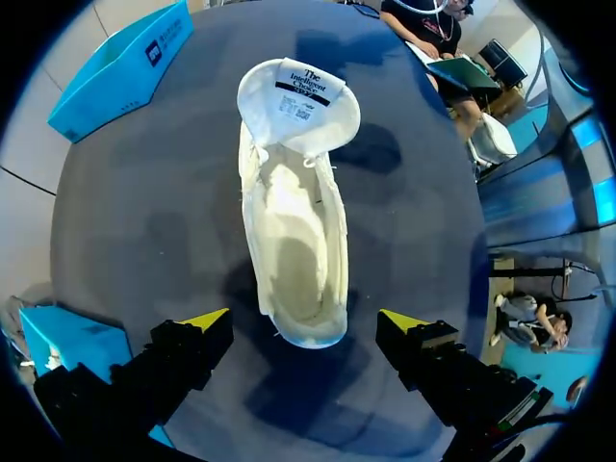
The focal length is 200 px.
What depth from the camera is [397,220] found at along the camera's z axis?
0.853ft

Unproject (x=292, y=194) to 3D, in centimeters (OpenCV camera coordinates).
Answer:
(-1.5, -4.6, 22.7)

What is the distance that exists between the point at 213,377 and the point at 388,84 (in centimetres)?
58.7

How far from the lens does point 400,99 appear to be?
0.300 meters

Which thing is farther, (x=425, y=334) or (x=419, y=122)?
(x=419, y=122)

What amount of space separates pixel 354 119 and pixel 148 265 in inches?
11.29

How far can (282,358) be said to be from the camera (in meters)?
0.219

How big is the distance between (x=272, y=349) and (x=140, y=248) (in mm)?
227

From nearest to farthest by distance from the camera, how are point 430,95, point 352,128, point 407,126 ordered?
point 352,128
point 407,126
point 430,95

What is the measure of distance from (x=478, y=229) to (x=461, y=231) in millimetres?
60

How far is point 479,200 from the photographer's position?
11.41 inches

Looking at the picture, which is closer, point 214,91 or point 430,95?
point 214,91

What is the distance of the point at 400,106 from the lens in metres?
0.296

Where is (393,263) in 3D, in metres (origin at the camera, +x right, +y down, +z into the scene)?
(0.116, 0.036, 0.251)

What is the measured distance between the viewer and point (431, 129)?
11.71 inches

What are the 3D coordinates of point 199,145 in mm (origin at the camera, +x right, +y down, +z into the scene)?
(-153, -130, 245)

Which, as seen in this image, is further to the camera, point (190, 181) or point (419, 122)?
point (419, 122)

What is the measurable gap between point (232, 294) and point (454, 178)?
1.320 feet

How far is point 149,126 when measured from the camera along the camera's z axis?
23.9cm

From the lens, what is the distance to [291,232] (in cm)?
22.2

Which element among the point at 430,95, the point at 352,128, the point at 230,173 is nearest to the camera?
the point at 352,128

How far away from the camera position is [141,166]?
0.754 ft

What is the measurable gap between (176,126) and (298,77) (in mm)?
273
